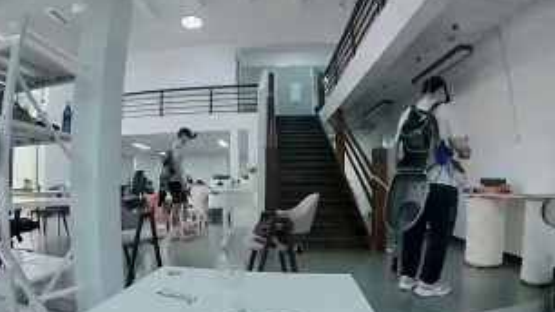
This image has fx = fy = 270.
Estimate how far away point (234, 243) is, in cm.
372.5
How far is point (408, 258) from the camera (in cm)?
192.0
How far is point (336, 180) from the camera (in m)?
4.56
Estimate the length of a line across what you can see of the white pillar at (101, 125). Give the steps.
Real span: about 28.5 cm
Opposite edges: (73, 125), (121, 126)
Span in pixels = sqrt((121 - 73)^2 + (126 - 125)^2) = 48 px
